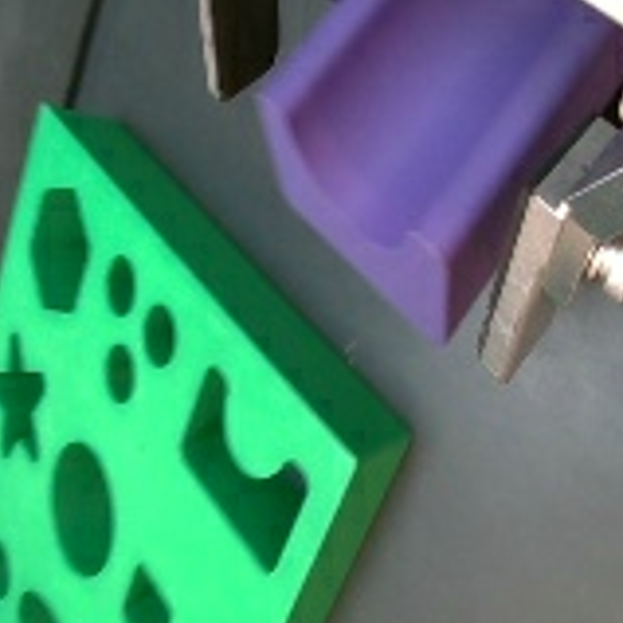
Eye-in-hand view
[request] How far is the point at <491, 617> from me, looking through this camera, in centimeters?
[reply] About 24.8 cm
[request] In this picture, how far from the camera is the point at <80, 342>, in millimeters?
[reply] About 313 mm
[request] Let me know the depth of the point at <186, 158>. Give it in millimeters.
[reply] About 338 mm
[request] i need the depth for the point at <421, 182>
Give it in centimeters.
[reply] About 15.3 cm
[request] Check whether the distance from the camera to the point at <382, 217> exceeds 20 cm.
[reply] No
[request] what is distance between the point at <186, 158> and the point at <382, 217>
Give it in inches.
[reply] About 8.2 in
